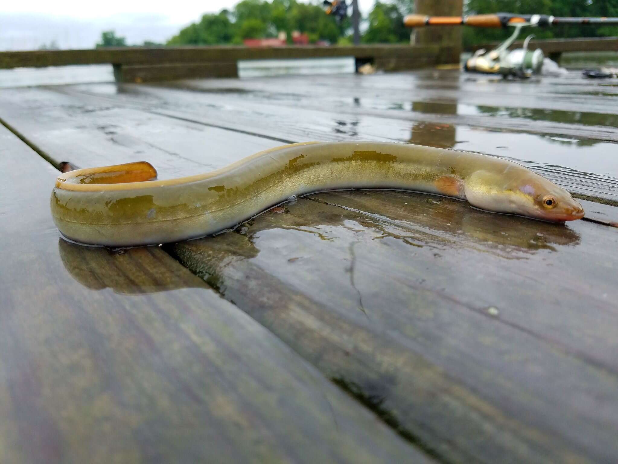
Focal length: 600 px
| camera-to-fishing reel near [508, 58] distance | 35.3 inches. |
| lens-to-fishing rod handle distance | 37.5 inches. |
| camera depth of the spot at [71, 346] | 13.4 inches. |
